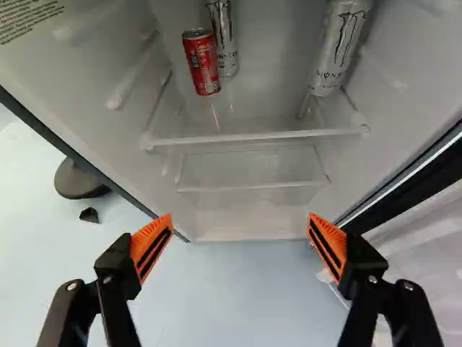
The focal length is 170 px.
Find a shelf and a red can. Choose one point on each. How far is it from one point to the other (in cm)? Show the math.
Shelf: pixel (253, 136), depth ≈ 29.7 cm
Red can: pixel (201, 62), depth ≈ 31.2 cm
Gap in the image plane ≈ 16.6 cm
Depth gap = 31.2 - 29.7 = 1.5 cm
Total distance = √(gap in the image plane² + depth gap²) = √(16.6² + 1.5²) = 16.7 cm
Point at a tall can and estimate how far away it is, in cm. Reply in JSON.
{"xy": [227, 44], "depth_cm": 35.1}
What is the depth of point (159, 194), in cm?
36.4
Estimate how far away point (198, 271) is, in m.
0.544
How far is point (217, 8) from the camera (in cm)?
30.2
